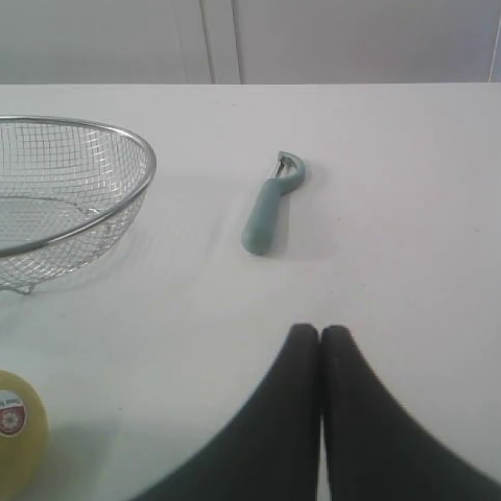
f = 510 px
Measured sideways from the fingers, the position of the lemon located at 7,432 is fourteen centimetres left.
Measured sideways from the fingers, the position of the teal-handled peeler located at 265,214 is four centimetres left.
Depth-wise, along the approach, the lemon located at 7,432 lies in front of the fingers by nine centimetres.
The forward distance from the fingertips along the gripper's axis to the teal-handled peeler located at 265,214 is thirty-one centimetres.
